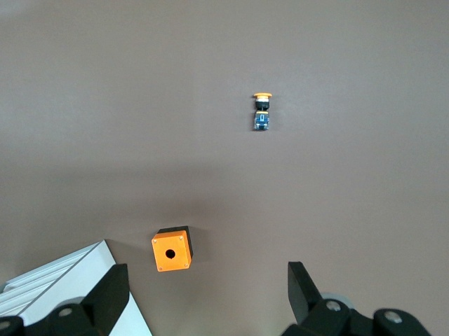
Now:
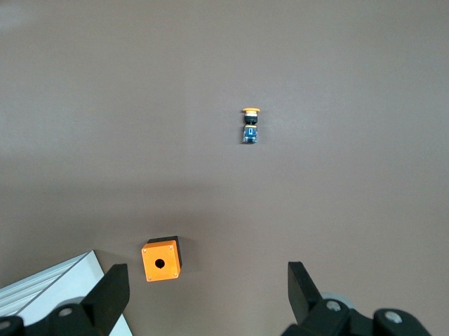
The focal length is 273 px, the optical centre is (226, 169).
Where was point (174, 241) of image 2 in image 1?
[184, 232]
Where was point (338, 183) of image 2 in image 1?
[355, 171]
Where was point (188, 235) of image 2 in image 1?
[199, 225]
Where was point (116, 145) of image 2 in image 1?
[124, 134]
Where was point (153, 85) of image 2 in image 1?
[159, 70]
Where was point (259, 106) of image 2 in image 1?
[271, 90]
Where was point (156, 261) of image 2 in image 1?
[167, 251]
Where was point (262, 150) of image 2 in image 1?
[274, 137]
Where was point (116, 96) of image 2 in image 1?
[122, 83]
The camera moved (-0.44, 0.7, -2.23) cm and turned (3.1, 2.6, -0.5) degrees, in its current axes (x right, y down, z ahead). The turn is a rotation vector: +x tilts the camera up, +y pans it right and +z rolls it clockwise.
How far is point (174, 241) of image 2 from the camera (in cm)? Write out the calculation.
Same point in image 1: (184, 232)
Lens distortion: small
Corrected for the turn = (184, 232) rotated by (-3.1, -2.6, 0.5) degrees = (170, 248)
Shift in y = 248 - 241 = 7 px, too small to triangulate
Depth ~ 62.6 cm
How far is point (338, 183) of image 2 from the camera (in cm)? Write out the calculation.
Same point in image 1: (355, 171)
Lens distortion: small
Corrected for the turn = (355, 171) rotated by (-3.1, -2.6, 0.5) degrees = (340, 187)
Shift in y = 187 - 183 = 4 px, too small to triangulate
Depth ~ 65.1 cm
